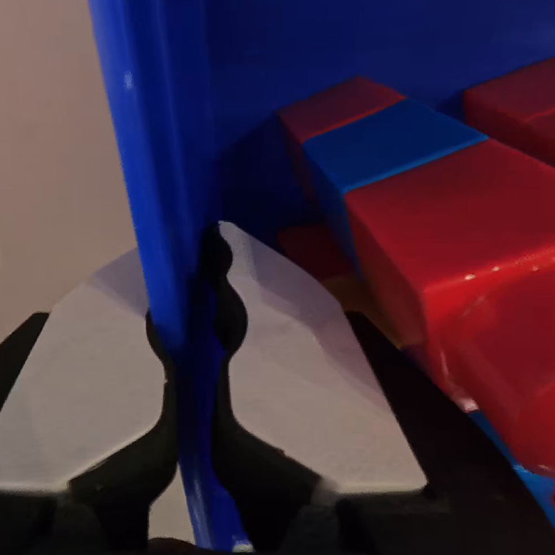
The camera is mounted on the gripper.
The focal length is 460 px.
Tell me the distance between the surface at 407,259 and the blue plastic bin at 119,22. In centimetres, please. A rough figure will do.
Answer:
Around 6 centimetres.
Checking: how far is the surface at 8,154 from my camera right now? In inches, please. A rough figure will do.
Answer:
Approximately 6 inches.
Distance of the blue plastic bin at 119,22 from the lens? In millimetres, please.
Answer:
About 64 millimetres.
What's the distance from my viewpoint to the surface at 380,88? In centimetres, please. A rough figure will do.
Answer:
Depth: 14 centimetres.
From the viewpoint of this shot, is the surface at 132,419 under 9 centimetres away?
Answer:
Yes.
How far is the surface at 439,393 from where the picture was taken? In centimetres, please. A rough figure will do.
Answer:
8 centimetres, roughly.
